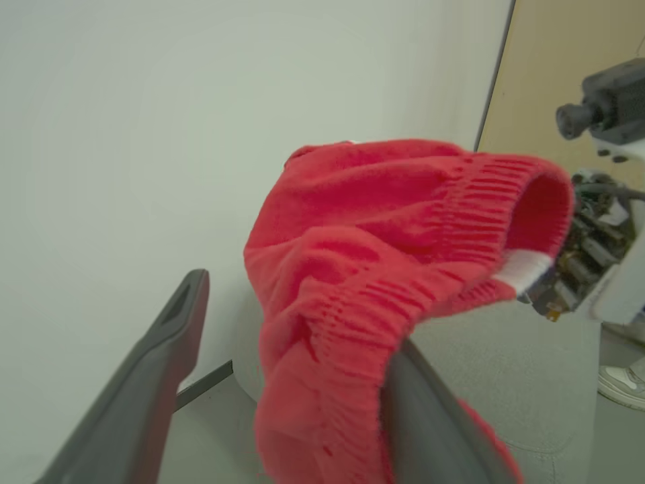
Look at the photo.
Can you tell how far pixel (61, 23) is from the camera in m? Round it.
0.33 metres.
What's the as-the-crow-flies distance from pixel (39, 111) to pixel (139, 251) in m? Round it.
0.24 metres.
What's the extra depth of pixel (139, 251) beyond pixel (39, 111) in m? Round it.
0.16 metres.
